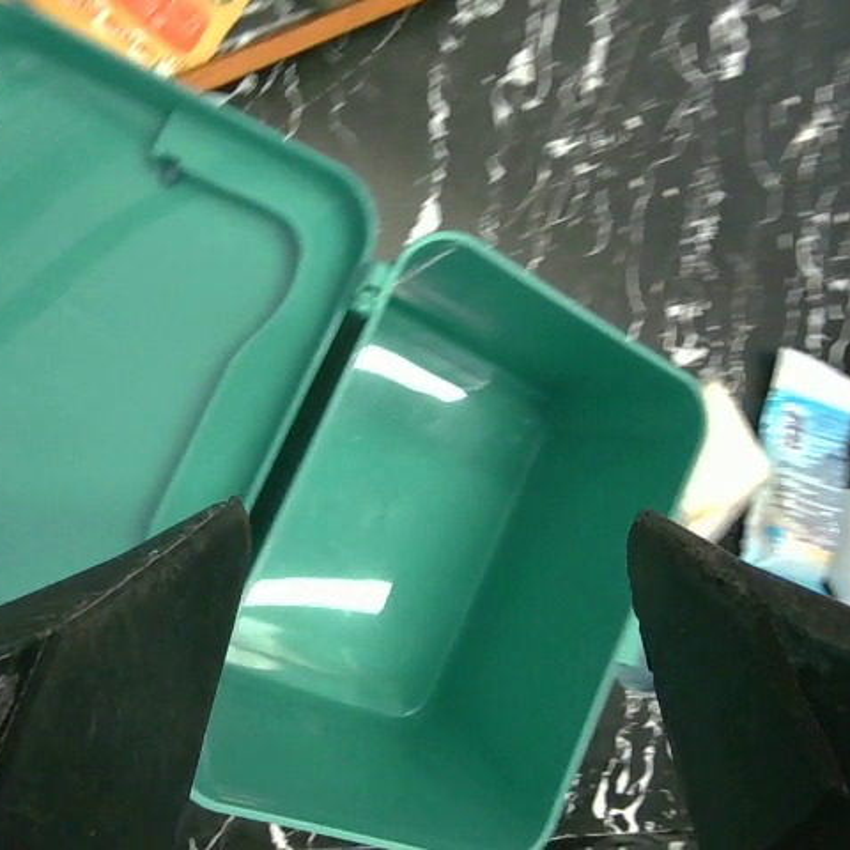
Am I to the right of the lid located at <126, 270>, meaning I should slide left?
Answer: yes
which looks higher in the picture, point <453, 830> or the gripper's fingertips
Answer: the gripper's fingertips
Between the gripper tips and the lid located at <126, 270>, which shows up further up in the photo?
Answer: the lid located at <126, 270>
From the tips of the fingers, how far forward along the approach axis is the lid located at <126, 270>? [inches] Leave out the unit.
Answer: 5.0
